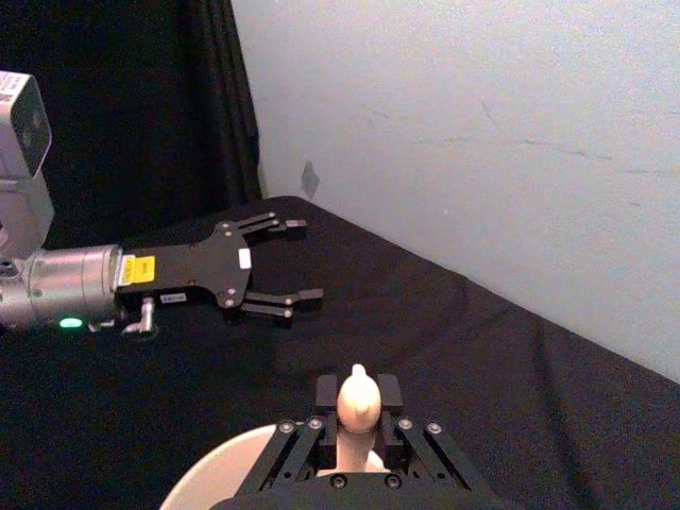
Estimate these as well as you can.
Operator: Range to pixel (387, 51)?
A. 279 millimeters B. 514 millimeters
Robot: B.
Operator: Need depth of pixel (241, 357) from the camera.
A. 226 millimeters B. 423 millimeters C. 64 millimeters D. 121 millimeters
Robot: B.
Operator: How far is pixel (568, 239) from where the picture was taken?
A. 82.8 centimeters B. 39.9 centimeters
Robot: B.
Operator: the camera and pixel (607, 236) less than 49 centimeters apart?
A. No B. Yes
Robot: B.
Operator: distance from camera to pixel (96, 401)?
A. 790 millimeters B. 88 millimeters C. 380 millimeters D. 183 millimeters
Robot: C.
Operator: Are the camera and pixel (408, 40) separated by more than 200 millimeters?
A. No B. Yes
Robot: B.
